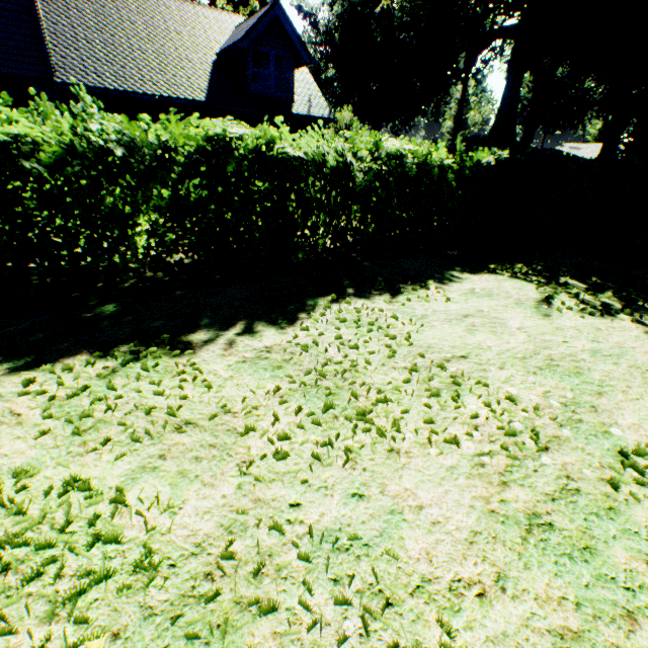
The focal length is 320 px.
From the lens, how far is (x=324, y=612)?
172cm

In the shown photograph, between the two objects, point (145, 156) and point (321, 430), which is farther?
point (145, 156)

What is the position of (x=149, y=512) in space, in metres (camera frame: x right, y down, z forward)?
(-1.17, 1.26, 2.17)

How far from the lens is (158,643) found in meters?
1.59

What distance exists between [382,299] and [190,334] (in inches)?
114

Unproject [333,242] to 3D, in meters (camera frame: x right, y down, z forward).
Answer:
(0.23, -1.94, 7.73)

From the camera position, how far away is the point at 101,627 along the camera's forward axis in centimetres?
163

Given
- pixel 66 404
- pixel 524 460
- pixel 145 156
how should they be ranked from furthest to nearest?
pixel 145 156 → pixel 66 404 → pixel 524 460

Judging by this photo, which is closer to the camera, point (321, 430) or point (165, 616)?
point (165, 616)

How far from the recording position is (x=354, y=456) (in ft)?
8.71

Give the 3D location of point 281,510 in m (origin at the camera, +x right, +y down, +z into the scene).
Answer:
(-0.29, 1.30, 2.26)

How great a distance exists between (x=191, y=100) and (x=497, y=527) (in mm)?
15177

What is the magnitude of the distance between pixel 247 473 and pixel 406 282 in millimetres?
4471

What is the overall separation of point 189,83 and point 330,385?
1432 cm

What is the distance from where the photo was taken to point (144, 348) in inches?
142

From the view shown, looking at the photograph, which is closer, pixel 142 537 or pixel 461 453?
pixel 142 537

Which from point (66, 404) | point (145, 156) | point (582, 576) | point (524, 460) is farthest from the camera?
point (145, 156)

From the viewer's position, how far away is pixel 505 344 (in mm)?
4086

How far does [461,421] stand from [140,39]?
17175 mm

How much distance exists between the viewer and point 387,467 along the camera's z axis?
2.54 meters

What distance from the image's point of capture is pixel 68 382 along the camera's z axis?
3.02m

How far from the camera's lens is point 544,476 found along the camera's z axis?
2.43 meters

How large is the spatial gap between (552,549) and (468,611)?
684 mm
